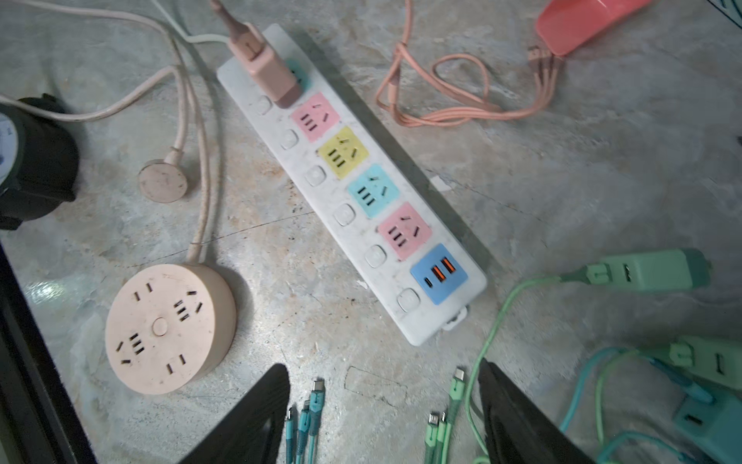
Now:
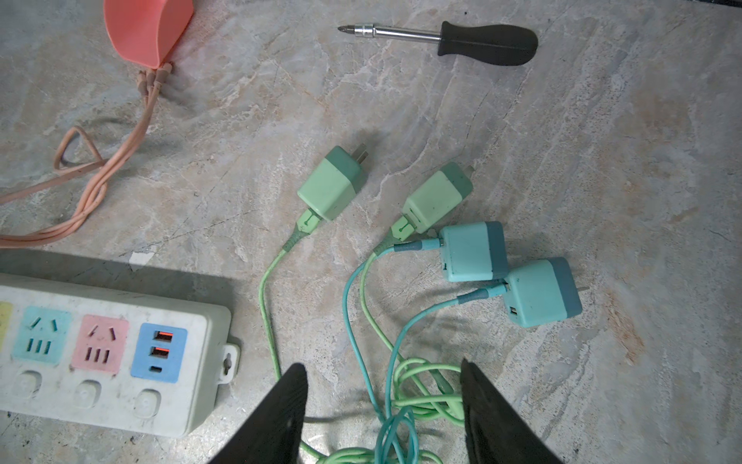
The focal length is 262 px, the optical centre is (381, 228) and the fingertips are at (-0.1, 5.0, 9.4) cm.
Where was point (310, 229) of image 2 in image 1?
[595, 282]
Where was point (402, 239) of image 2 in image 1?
[675, 363]
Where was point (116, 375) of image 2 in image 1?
[401, 262]
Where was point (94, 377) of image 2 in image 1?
[386, 248]
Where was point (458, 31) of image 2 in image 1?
out of view
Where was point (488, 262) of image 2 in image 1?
out of view
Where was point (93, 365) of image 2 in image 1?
[390, 240]
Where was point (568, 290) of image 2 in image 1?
out of view
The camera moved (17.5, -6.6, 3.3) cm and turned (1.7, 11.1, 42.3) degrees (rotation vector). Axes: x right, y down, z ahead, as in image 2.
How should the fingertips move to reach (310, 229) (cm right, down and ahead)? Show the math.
Same point in image 1: (595, 282)
Lens distortion: small
Corrected for the turn = (595, 282) rotated by (-1.7, -11.1, -42.3) degrees = (510, 160)
Parallax in x = 510 − 310 = 200 px
Pixels from centre = 510 − 381 = 129 px
Depth = (focal length × move right − pixels from centre × move ahead) ÷ parallax = (262 × 17.5 − 129 × 3.3) ÷ 200 = (4585 − 425.7) ÷ 200 = 4159.3 ÷ 200 = 20.8 cm
Right of the camera = (x − centre x) × depth ÷ focal length = (310 − 381) × 20.8 ÷ 262 = -5.6 cm
Down from the camera = (y − centre y) × depth ÷ focal length = (229 − 228) × 20.8 ÷ 262 = 0.1 cm
From the fingertips = (right, down, depth) − fingertips = (-5.6, 0.1, 20.8) − (-0.1, 5.0, 9.4) = (-5.5, -4.9, 11.4) cm
Between the fingers? no
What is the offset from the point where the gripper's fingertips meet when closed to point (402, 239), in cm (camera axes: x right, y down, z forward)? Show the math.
Same point in image 1: (675, 363)
Lens distortion: small
Corrected for the turn = (675, 363) rotated by (-1.7, -11.1, -42.3) degrees = (595, 169)
Parallax in x = 595 − 402 = 193 px
Pixels from centre = 595 − 381 = 214 px
Depth = (focal length × move right − pixels from centre × move ahead) ÷ parallax = (262 × 17.5 − 214 × 3.3) ÷ 193 = (4585 − 706.2) ÷ 193 = 3878.8 ÷ 193 = 20.1 cm
Right of the camera = (x − centre x) × depth ÷ focal length = (402 − 381) × 20.1 ÷ 262 = 1.6 cm
Down from the camera = (y − centre y) × depth ÷ focal length = (239 − 228) × 20.1 ÷ 262 = 0.8 cm
From the fingertips = (right, down, depth) − fingertips = (1.6, 0.8, 20.1) − (-0.1, 5.0, 9.4) = (1.7, -4.2, 10.7) cm
Between the fingers? no
